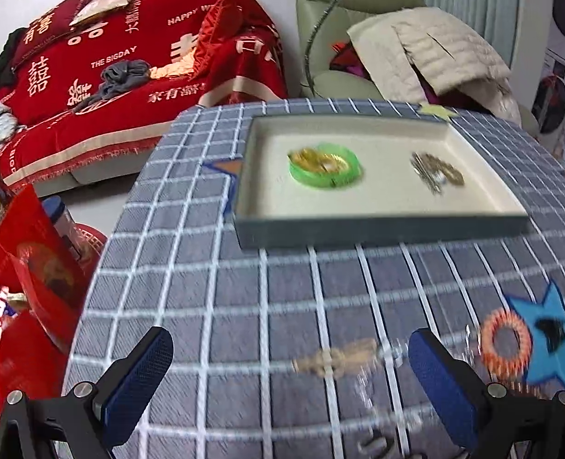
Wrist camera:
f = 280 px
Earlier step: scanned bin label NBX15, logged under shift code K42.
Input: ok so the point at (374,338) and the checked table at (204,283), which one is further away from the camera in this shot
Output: the checked table at (204,283)
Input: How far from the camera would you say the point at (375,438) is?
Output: approximately 12.2 cm
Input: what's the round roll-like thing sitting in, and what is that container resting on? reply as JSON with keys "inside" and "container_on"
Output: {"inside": "shallow tray", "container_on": "table with a checked cover"}
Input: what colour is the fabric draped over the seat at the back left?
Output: mostly red
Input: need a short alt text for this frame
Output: Gripper over a cluttered checked table
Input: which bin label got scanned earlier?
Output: NBX15
